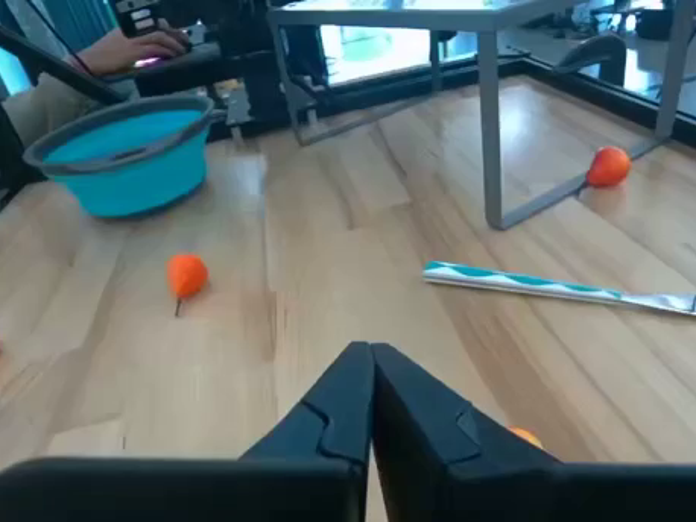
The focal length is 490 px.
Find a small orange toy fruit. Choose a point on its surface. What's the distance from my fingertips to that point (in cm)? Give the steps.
Where the fingertips would meet: at (377, 360), depth ≈ 10.9 cm
Small orange toy fruit: at (610, 169), depth ≈ 39.3 cm
Forward = object depth - fingertip depth = 39.3 - 10.9 = 28.4 cm
Right of the fingertips ≈ 21.5 cm
Down from the fingertips ≈ -10.5 cm
Total distance = √(forward² + right² + down²) = √(28.4² + 21.5² + (-10.5)²) = 37.1 cm
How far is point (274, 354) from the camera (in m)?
0.31
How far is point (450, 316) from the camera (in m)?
0.31
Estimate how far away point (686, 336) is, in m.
0.26
